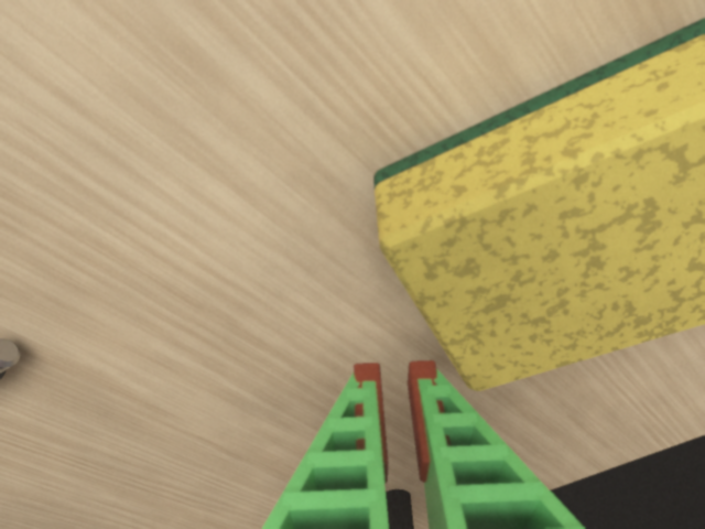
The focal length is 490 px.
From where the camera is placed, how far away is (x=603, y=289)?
0.120 meters

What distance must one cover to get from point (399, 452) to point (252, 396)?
8.1 centimetres

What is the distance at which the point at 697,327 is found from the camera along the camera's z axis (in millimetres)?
180

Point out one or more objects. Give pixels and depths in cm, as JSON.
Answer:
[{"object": "cap", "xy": [399, 509], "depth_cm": 25.3}, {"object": "sponge", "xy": [560, 218], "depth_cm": 10.6}]

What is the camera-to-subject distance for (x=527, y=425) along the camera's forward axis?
0.729ft

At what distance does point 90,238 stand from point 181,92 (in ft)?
0.193

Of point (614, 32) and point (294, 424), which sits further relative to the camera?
point (294, 424)

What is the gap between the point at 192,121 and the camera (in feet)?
0.410

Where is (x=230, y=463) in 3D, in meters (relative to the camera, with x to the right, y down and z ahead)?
(-0.060, 0.098, 0.241)

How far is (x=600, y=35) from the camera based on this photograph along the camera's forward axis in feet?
0.371

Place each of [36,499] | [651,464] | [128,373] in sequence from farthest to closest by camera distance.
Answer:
[651,464]
[36,499]
[128,373]

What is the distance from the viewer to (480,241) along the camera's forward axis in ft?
0.361

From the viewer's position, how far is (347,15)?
109 millimetres

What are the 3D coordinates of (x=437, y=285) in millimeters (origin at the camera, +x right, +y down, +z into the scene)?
(21, 5, 119)

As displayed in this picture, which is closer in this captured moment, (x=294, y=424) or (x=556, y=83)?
(x=556, y=83)

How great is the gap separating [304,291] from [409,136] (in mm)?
64

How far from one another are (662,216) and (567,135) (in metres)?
0.028

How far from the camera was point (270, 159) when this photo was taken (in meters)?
0.132
